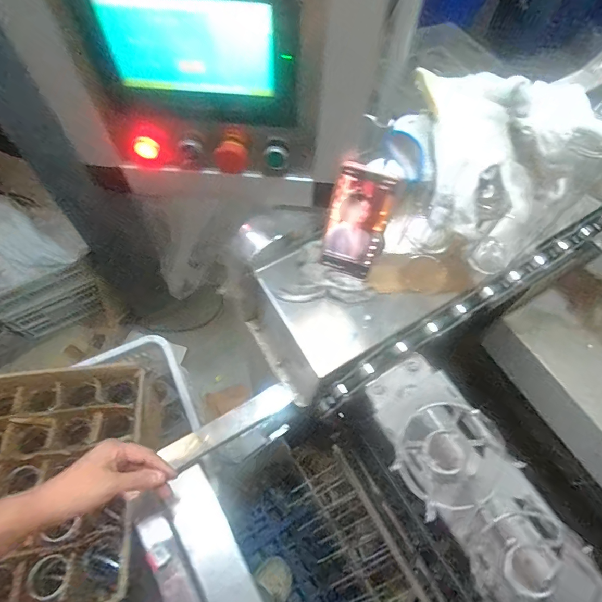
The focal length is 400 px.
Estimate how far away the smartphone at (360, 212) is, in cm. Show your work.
Edge pixels: (369, 168), (343, 273)
True size across the line of sight ≈ 14.2 cm
Apparent size = √((369 - 343)² + (273 - 168)²) = 108 px
Distance = focal length · true size / apparent size = 400 · 14.2 / 108 = 52.6 cm
